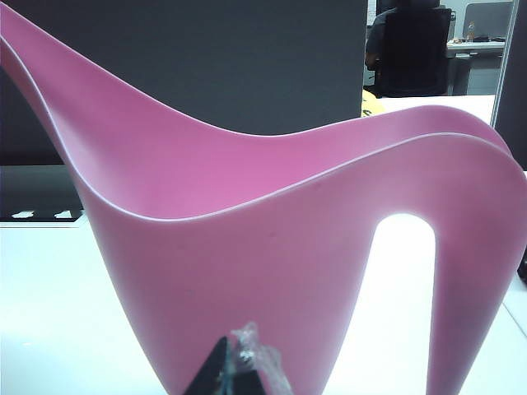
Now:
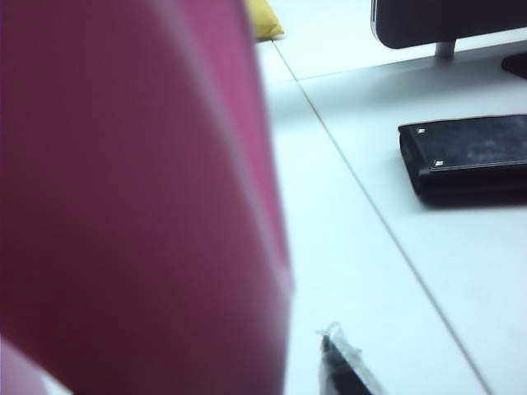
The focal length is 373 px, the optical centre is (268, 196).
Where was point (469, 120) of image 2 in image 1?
out of view
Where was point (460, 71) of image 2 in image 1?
out of view
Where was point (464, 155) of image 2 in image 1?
out of view
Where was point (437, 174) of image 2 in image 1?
out of view
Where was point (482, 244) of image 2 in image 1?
out of view
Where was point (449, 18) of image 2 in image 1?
out of view
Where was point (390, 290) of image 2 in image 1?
[498, 333]
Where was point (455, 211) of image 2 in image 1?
out of view
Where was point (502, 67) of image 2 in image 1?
out of view
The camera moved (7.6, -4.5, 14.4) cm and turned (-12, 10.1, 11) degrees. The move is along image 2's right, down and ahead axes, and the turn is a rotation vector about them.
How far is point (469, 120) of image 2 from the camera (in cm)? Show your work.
Same point in image 1: out of view, so can't triangulate
Estimated depth ≈ 31.4 cm
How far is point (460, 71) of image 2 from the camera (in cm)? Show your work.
Same point in image 1: out of view, so can't triangulate
Estimated depth ≈ 47.3 cm
